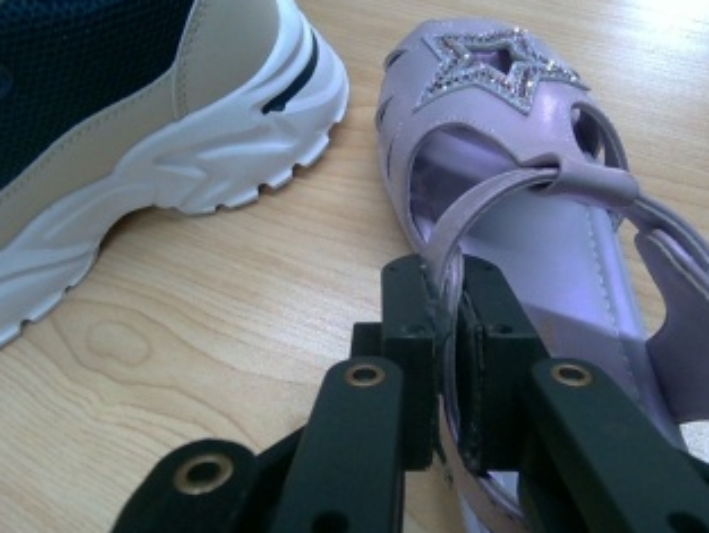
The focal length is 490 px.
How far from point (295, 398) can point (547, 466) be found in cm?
9.2

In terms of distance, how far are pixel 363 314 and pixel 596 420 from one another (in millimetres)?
100

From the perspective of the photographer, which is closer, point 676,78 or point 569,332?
point 569,332

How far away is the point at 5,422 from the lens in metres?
0.157

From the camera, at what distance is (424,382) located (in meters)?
0.076

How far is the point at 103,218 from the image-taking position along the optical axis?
0.564 feet

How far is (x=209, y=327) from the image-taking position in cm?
16.2

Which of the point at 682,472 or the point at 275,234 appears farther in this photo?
the point at 275,234

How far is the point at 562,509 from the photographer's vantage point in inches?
2.35

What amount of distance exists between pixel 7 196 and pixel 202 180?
0.054m

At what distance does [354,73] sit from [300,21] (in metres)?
0.047

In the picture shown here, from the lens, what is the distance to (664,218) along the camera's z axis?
8.7 cm

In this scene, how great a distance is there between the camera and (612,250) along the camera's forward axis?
4.97 inches

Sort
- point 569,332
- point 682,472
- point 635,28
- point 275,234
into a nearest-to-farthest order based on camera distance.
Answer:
1. point 682,472
2. point 569,332
3. point 275,234
4. point 635,28

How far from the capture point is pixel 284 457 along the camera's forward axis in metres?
0.065

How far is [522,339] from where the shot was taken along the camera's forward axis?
7.3cm

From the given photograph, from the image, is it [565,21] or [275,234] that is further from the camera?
[565,21]

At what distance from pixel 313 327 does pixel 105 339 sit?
0.226 feet

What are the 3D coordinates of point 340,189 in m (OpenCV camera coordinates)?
(-0.005, -0.028, 0.182)

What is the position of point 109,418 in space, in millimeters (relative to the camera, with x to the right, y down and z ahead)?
(-72, 45, 152)

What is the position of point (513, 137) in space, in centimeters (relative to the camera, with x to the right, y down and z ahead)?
(3.1, -2.5, 9.3)

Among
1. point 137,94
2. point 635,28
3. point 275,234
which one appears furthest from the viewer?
point 635,28

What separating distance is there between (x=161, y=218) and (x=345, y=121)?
0.261 feet
